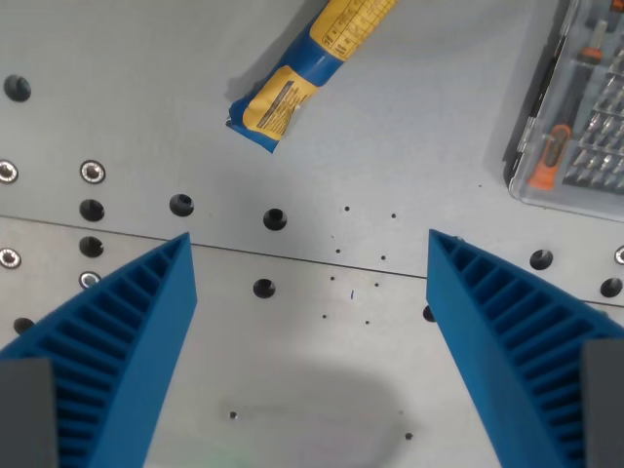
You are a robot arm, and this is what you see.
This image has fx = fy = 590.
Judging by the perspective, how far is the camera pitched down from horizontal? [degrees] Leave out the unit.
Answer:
65
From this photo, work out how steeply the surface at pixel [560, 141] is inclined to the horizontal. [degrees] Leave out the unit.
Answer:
4
